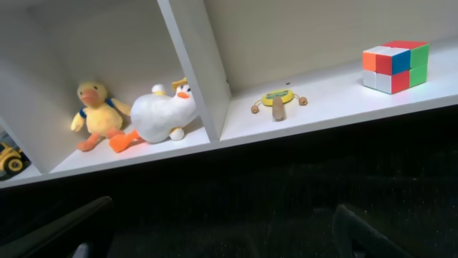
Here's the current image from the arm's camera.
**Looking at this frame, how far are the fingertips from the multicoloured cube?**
Roughly 11.3in.

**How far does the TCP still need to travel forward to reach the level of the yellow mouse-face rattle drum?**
Roughly 10.8in.

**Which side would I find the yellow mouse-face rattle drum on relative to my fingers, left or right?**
Right.

